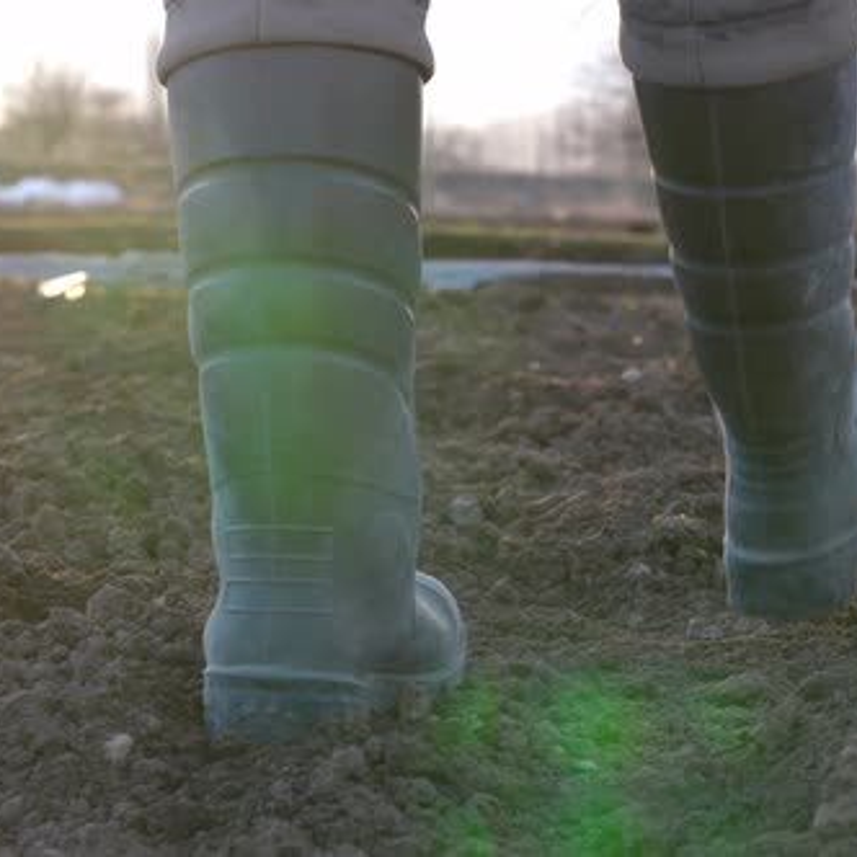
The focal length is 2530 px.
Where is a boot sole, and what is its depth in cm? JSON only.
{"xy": [321, 690], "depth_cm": 131.8}
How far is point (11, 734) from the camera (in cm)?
132.2
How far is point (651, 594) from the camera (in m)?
1.392
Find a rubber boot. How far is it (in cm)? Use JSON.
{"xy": [308, 383], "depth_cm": 131.7}
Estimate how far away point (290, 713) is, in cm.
131.8
